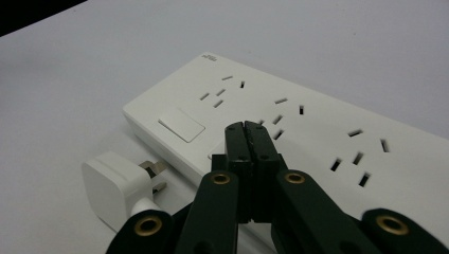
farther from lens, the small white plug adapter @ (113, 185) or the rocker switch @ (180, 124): the rocker switch
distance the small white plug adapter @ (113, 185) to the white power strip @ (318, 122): 11 cm
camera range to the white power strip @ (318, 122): 12 cm
